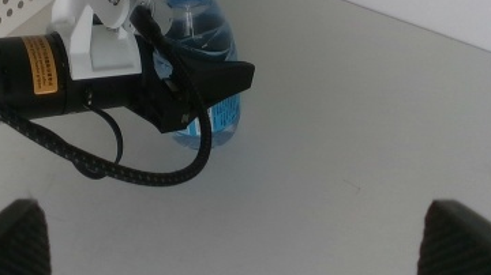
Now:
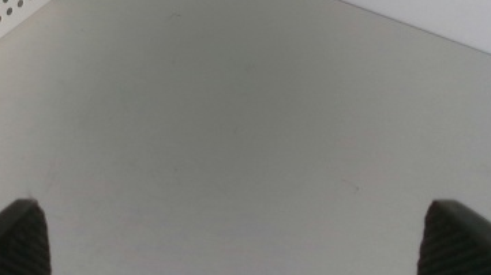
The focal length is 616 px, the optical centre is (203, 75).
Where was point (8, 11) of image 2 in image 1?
[8, 12]
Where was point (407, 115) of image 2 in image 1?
[408, 114]
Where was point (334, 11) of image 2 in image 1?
[335, 11]
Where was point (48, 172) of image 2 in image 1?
[48, 173]
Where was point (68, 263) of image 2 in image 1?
[68, 264]
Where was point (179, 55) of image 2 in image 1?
hidden
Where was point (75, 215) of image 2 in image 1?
[75, 217]
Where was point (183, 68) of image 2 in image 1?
hidden
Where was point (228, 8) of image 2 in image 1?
[228, 8]
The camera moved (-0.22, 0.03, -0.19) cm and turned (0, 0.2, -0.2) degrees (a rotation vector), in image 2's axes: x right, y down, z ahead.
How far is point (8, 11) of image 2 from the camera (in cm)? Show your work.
Match in image 1: (8, 12)
Lens distortion: small
Corrected for the turn = (8, 12) rotated by (0, -0.2, 0.2) degrees = (6, 11)
Shift in x = 6 - 8 = -2 px, too small to triangulate
Depth by eye ~ 63.7 cm
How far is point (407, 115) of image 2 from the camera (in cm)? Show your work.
Match in image 1: (408, 114)
Lens distortion: small
Corrected for the turn = (408, 114) rotated by (0, -0.2, 0.2) degrees = (405, 115)
Shift in x = 405 - 407 = -2 px, too small to triangulate
Depth by eye ~ 54.6 cm
